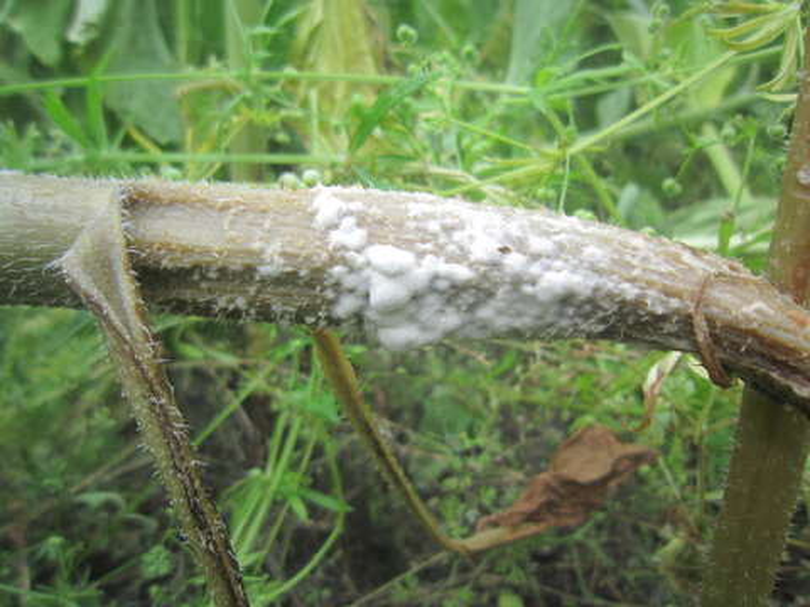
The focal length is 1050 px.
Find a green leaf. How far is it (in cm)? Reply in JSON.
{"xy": [387, 107], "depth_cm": 24.1}
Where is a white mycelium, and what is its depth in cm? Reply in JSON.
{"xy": [468, 272], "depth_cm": 20.3}
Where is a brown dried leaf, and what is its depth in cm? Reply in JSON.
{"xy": [571, 484], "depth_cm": 26.1}
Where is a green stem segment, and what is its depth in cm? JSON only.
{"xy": [373, 434], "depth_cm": 23.7}
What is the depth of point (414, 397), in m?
0.328
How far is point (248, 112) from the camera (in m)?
0.292
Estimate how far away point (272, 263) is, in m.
0.202
